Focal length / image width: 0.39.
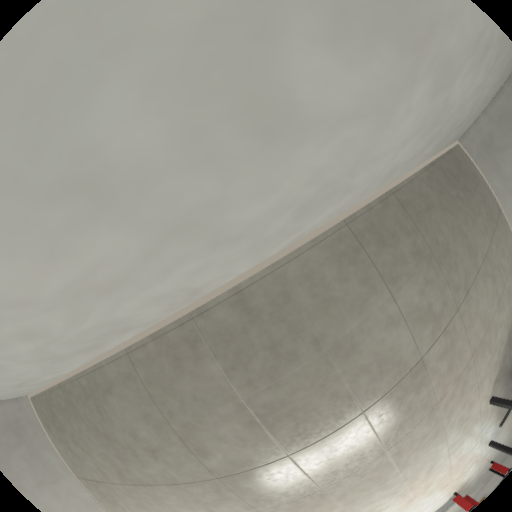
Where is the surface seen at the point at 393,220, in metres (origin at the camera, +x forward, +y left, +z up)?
(1.511, -1.245, 0.321)

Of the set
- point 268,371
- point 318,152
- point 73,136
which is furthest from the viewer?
point 268,371

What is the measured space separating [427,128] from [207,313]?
1.986 metres

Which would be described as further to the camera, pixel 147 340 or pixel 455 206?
pixel 455 206

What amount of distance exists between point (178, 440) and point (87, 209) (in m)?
1.849

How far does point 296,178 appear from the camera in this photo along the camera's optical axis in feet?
2.024

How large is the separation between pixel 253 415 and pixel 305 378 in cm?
48.2

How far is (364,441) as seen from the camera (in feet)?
3.334

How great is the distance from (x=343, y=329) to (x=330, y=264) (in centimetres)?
49.5

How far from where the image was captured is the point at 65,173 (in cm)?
18.2

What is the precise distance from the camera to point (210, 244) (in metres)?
0.711

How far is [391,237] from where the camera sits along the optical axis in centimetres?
147.1

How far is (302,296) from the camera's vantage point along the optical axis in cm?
138.2

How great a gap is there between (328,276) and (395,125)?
109.0 cm

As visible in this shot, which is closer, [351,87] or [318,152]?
[351,87]

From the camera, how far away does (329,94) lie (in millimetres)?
323

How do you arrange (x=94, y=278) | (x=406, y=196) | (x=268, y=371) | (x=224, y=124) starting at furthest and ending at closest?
(x=406, y=196) → (x=268, y=371) → (x=94, y=278) → (x=224, y=124)

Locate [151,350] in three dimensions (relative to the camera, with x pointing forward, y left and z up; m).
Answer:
(1.303, 0.813, -0.736)

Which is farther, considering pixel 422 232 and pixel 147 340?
pixel 422 232

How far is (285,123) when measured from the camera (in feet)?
1.190

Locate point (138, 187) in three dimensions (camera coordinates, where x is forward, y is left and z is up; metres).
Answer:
(0.309, 0.214, 0.125)

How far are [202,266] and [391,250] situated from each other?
59.19 inches

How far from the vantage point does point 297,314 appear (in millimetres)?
1351
